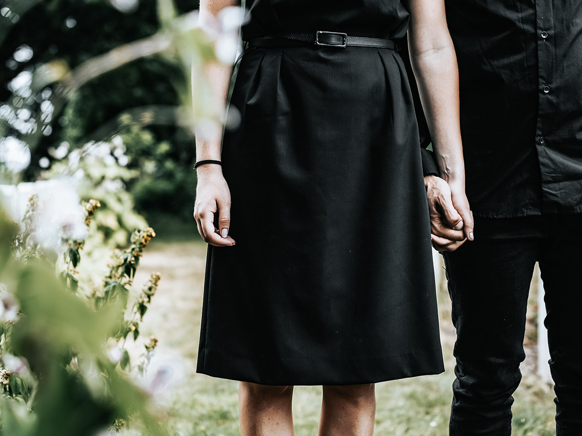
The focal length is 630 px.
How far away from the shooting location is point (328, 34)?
147 cm

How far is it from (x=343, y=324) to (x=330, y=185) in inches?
12.6

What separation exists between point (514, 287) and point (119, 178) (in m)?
3.50

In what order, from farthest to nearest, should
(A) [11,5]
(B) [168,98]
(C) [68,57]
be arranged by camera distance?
(B) [168,98] > (C) [68,57] > (A) [11,5]

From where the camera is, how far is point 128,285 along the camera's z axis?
2.02 meters

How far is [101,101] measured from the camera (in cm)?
1075

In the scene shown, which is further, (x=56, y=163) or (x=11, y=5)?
(x=56, y=163)

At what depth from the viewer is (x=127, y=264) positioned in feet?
6.61

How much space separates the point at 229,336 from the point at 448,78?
2.78ft

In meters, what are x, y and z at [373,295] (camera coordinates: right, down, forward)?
(0.19, 0.18, 1.46)

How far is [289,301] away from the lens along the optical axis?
4.79 feet

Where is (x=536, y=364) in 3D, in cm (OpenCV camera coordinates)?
(150, 90, 383)

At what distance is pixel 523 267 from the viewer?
173 centimetres

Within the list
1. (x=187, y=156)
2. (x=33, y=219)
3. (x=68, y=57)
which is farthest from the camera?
(x=187, y=156)

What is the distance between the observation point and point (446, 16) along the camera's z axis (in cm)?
174

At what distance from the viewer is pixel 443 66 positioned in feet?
5.27

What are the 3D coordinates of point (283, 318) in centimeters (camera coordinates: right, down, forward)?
(-2, 23, 146)

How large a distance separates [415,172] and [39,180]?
1461 millimetres

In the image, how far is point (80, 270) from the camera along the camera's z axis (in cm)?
273

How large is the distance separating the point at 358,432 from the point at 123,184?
3478mm

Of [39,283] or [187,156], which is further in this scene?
[187,156]

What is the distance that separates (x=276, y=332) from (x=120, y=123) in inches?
37.1
